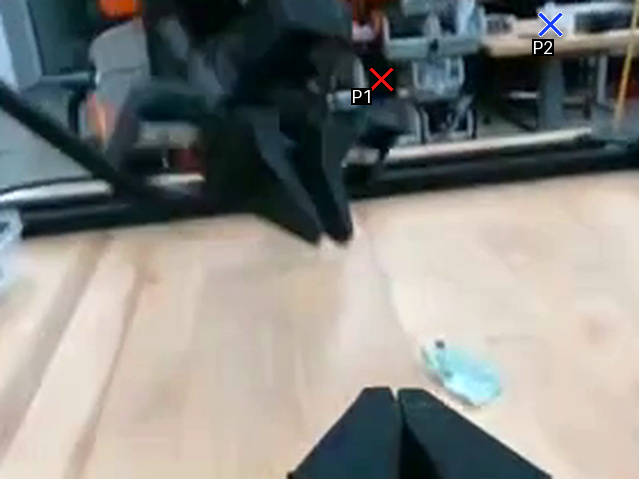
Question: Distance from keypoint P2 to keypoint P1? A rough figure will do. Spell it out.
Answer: sixty centimetres

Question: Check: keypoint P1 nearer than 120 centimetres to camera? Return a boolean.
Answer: false

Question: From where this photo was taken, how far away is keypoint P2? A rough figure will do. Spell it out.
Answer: two hundred forty centimetres

